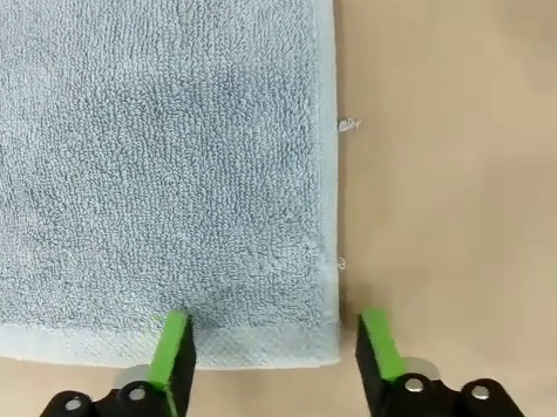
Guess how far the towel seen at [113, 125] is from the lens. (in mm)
133 mm
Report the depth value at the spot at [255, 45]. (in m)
0.125 m
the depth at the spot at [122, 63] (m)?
0.126 m
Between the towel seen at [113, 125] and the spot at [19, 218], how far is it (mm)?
55 mm
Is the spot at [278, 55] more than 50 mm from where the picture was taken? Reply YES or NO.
YES
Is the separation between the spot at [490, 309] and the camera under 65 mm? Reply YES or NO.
NO
